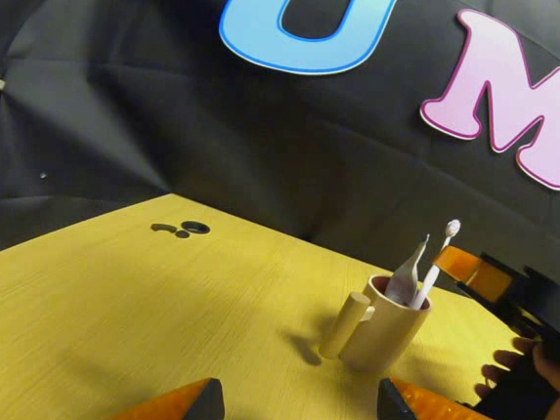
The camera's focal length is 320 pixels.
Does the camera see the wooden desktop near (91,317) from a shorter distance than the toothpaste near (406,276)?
Yes
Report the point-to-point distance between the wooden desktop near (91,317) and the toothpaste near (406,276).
32.3 cm
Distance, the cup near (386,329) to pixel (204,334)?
18.1 cm
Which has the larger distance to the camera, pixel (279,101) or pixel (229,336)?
Pixel (279,101)
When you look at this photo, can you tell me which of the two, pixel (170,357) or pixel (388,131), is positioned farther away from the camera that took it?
Pixel (388,131)
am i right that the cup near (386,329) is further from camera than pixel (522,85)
No
